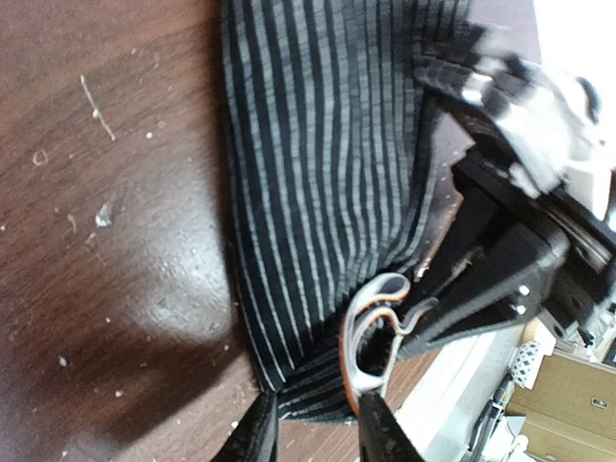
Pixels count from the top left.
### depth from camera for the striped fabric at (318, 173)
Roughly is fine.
Estimated at 10 cm.

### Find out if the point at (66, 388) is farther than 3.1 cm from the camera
yes

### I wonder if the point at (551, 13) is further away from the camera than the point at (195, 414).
yes

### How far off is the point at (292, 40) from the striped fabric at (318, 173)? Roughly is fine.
Close to 4 cm.

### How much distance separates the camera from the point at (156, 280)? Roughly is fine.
That's 8 cm.

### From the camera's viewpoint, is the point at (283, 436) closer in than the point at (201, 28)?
no

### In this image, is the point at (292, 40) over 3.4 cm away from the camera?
yes

